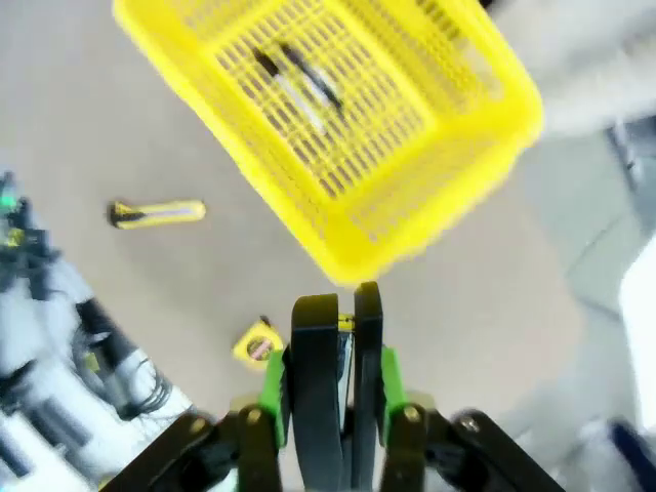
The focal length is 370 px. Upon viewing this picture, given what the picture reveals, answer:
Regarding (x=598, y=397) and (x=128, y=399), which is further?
(x=598, y=397)

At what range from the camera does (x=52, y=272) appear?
24.06 inches

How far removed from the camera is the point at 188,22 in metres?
0.347

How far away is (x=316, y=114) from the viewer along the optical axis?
45.4 cm

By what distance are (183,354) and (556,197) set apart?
63.77 inches

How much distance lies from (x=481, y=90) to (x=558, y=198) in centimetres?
143.4

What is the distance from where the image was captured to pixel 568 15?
29.3 cm

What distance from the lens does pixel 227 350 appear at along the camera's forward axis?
0.517 meters

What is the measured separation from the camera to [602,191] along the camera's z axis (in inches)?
58.06

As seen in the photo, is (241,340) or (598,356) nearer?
(241,340)

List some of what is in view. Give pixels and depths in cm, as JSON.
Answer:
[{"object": "thin black pen", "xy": [312, 79], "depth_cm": 44.2}, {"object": "marker", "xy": [297, 98], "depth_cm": 44.7}]

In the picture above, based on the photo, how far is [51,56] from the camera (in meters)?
0.402

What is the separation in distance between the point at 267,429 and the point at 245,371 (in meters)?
0.465

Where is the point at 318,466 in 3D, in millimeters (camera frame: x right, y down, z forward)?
(-4, 86, 134)

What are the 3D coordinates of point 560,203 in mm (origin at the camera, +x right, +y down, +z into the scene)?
(1063, -233, 1466)

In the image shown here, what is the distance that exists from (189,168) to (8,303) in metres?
0.605

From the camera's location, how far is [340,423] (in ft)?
0.426

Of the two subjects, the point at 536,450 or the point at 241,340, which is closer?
the point at 241,340
